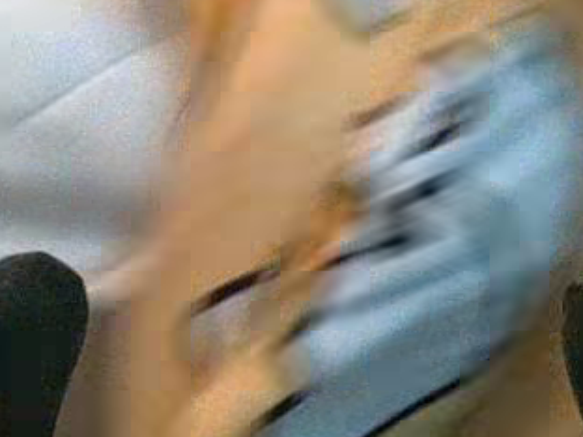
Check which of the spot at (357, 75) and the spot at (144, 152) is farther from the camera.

The farther one is the spot at (144, 152).

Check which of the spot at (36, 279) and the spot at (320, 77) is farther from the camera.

The farther one is the spot at (320, 77).

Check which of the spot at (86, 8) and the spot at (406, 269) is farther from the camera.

The farther one is the spot at (86, 8).

